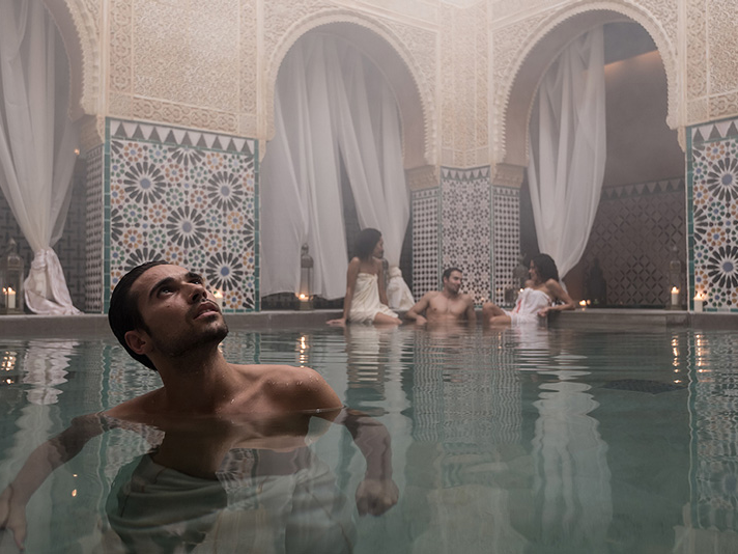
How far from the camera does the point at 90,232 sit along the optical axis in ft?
17.0

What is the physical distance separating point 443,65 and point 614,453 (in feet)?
20.1

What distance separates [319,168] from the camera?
6409 mm

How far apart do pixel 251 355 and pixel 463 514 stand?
2.13 metres

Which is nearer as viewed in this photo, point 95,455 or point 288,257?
point 95,455

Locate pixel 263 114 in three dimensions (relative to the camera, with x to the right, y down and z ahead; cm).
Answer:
(-79, -121, 570)

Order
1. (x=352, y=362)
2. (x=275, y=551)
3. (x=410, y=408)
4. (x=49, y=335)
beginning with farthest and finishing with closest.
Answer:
1. (x=49, y=335)
2. (x=352, y=362)
3. (x=410, y=408)
4. (x=275, y=551)

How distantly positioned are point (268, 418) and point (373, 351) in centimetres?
169

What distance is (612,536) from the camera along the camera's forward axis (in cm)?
70

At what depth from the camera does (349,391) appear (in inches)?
69.4

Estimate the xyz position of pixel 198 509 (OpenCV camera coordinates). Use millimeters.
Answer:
(-177, 241, 790)

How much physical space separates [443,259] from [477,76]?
1.65m

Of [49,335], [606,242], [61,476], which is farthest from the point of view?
[606,242]

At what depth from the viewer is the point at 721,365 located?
225cm

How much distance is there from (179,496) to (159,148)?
470 cm

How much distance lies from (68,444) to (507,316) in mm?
4404

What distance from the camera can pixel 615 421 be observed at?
1294mm

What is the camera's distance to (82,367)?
2.40 metres

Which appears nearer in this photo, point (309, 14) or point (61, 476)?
point (61, 476)

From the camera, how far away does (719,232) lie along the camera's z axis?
512cm

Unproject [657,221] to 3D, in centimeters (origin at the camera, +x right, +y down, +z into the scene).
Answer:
(290, -56, 760)

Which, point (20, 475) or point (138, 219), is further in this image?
point (138, 219)

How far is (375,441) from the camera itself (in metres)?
1.17
